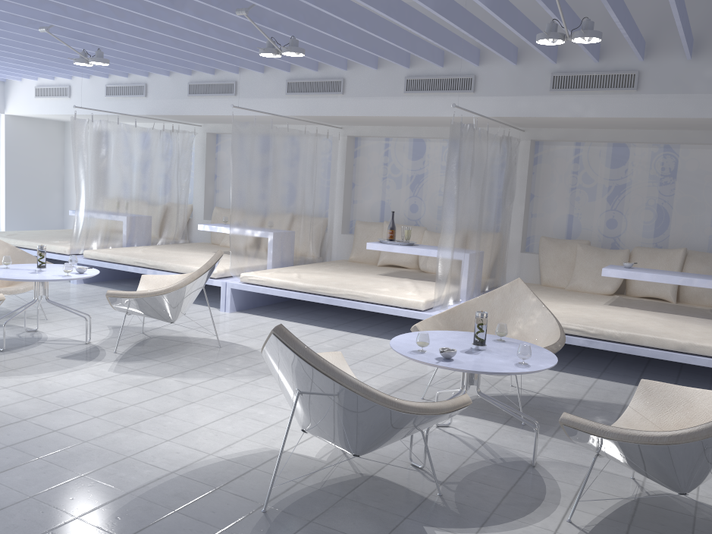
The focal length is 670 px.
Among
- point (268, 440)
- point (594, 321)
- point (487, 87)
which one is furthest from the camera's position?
point (487, 87)

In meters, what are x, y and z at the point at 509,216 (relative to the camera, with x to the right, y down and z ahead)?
(1.57, -0.52, 6.91)

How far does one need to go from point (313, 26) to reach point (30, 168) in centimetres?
679

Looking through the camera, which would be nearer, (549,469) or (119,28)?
(549,469)

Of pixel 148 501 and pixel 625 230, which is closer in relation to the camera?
pixel 148 501

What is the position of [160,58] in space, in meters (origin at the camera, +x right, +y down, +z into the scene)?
(-2.03, -2.15, 6.94)

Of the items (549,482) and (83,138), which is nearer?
(549,482)

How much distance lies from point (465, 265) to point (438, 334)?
238 cm

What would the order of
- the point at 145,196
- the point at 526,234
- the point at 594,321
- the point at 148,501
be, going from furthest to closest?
the point at 145,196 → the point at 526,234 → the point at 594,321 → the point at 148,501

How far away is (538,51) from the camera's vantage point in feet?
17.7

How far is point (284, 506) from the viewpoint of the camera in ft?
8.97

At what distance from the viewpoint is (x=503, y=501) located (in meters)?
2.91

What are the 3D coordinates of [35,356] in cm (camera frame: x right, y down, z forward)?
(-221, 62, 462)

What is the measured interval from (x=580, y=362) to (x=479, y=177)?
1773mm

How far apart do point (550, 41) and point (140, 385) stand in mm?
3265

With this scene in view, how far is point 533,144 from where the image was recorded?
7098 millimetres

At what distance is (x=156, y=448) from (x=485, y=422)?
183 centimetres

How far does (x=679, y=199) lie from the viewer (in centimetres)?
654

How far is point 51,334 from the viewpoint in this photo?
5.25 m

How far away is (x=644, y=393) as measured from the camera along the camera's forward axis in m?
3.20

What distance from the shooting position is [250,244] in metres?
6.75

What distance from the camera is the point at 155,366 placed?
4.57 metres

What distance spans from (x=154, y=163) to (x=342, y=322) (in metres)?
3.64
